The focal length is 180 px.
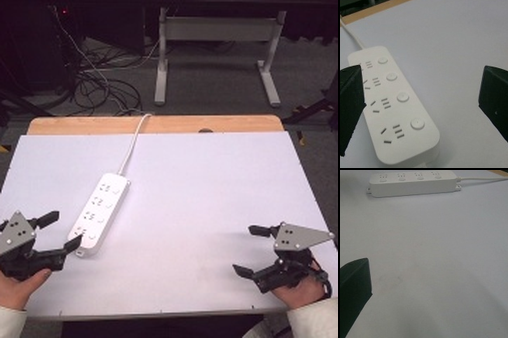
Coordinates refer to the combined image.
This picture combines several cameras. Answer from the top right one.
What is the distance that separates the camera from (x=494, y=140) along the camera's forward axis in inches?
8.34

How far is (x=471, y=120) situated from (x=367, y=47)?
0.248 meters

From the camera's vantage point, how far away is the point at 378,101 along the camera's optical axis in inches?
8.45

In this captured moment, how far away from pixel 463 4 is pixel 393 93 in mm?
416

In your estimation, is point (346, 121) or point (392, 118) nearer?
point (346, 121)

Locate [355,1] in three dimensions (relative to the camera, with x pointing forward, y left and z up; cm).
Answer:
(139.6, 55.7, 67.6)

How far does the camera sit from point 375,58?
275 mm

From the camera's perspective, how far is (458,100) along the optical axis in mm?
256

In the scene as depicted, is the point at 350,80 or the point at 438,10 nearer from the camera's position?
the point at 350,80

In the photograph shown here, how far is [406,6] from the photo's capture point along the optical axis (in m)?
0.521

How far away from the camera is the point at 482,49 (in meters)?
0.350

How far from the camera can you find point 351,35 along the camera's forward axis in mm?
382

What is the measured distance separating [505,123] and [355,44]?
348 millimetres

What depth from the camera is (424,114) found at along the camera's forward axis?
20.2cm

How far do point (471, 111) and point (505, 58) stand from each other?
0.146m

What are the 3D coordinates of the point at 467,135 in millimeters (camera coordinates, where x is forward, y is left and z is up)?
(216, -51, -62)

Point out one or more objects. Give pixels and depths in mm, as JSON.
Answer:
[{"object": "strip", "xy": [394, 110], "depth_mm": 206}]

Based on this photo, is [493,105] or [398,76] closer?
[493,105]
